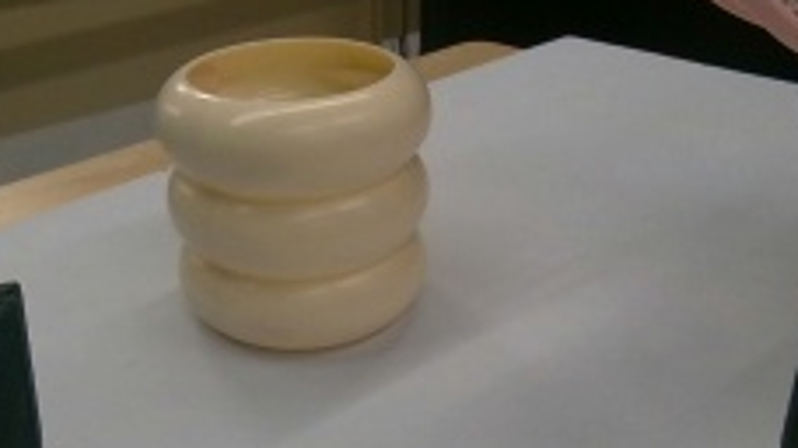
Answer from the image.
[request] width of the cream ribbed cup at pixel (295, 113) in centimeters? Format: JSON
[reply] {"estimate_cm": 9.6}
